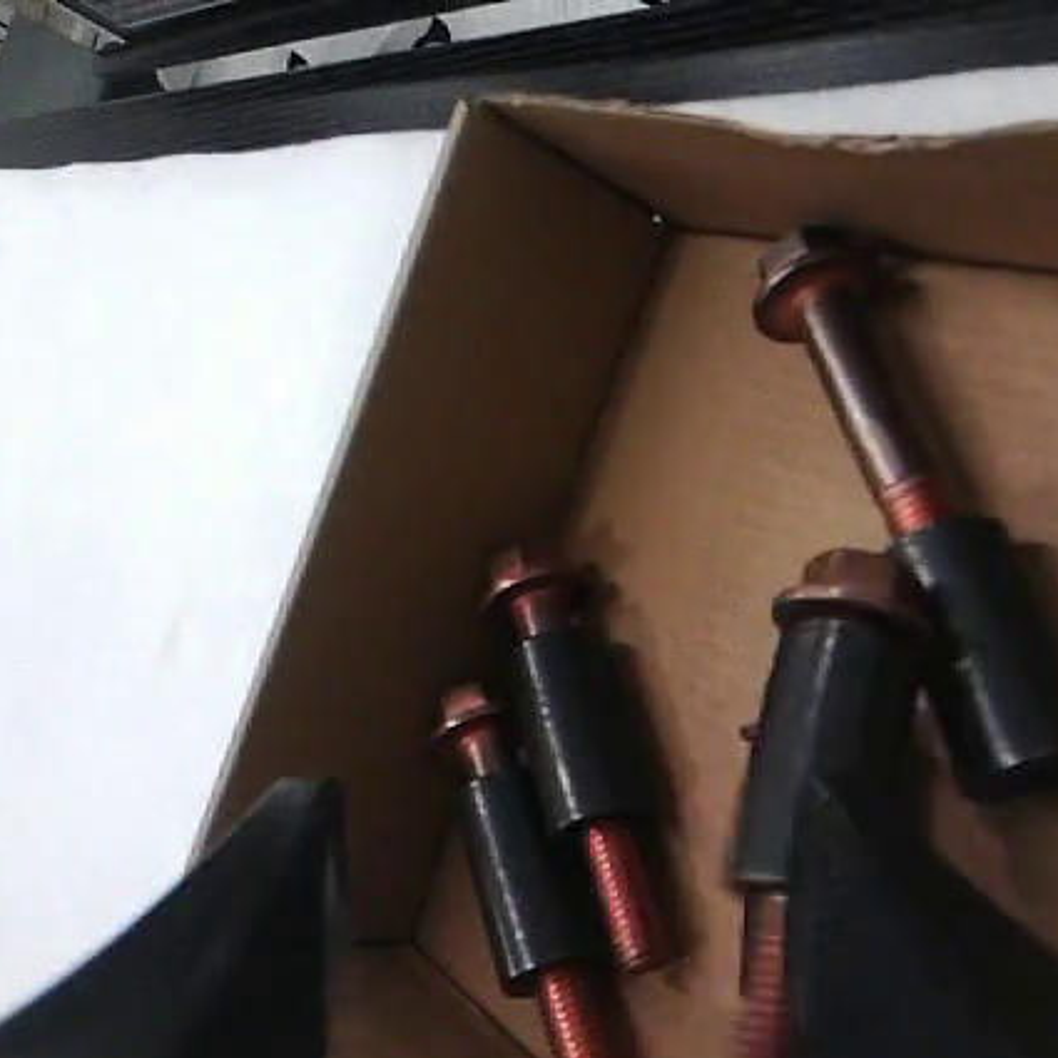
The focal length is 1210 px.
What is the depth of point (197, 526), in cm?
34.1
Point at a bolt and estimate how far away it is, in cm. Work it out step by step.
Pixel: (817, 272)
Edges: (805, 229), (875, 499)
Apparent size = √((875 - 805)² + (499 - 229)²) = 279 px
True size ≈ 4.2 cm
Distance from the camera = focal length · true size / apparent size = 1210 · 4.2 / 279 = 18.2 cm
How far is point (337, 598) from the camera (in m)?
0.202
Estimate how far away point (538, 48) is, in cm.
27.2
